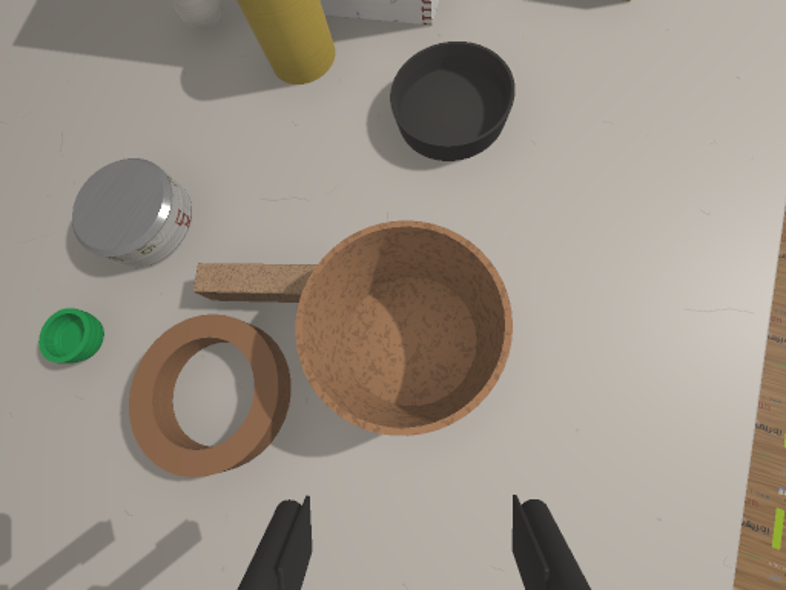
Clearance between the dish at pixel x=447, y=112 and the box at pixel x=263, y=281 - 5 inches
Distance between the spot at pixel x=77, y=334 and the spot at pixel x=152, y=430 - 5 inches
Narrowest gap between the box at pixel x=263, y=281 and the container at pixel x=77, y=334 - 4 inches
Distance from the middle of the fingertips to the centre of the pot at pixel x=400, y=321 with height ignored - 3 inches
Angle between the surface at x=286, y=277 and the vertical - 90°
